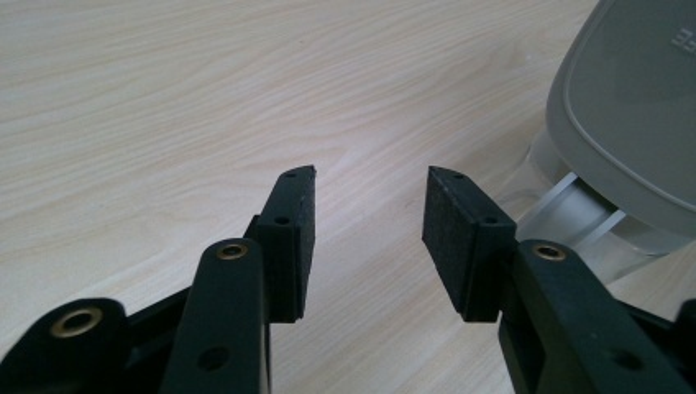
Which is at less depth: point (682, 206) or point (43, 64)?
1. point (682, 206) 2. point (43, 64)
1. point (682, 206)

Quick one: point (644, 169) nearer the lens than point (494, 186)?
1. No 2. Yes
2. Yes

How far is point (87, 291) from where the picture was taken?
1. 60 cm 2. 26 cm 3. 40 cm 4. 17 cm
4. 17 cm

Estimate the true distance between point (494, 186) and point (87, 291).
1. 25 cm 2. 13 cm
1. 25 cm

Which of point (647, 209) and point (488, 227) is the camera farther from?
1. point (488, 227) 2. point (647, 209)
2. point (647, 209)

